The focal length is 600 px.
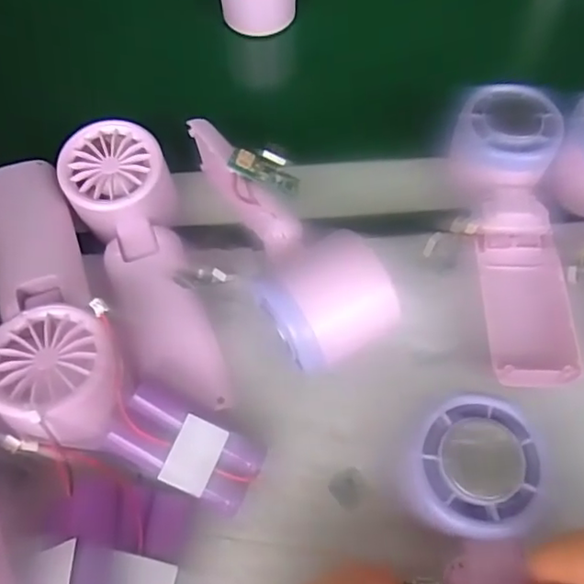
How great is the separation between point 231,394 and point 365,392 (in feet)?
0.22

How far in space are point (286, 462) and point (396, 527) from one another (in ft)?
0.19

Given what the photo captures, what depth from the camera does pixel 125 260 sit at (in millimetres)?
311

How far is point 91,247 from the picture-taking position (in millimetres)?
321

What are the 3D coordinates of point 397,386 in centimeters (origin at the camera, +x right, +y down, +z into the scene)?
(5.3, 4.8, 30.3)

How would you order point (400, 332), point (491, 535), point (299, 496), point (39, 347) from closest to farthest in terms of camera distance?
point (491, 535)
point (39, 347)
point (299, 496)
point (400, 332)

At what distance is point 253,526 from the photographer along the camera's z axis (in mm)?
273

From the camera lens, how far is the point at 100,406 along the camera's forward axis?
25.3cm

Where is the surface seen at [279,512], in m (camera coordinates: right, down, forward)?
(-0.006, 0.103, 0.277)

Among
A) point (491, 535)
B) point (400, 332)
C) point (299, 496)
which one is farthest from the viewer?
point (400, 332)

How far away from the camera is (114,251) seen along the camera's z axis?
31.2cm

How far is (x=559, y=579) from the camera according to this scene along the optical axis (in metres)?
0.20

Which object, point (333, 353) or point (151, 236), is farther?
point (151, 236)

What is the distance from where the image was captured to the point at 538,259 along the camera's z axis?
0.32 m

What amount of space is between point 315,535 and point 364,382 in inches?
3.03

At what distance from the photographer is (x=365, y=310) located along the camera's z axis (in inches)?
10.52

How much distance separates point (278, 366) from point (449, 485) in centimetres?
10.7

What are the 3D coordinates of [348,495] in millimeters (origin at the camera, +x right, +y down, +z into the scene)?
(27, 96, 282)

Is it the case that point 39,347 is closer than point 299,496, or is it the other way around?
point 39,347

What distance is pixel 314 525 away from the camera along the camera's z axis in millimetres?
277

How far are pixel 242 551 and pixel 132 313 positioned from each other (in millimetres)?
125

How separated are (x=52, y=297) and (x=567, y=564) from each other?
241 mm

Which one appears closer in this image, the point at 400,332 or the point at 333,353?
the point at 333,353
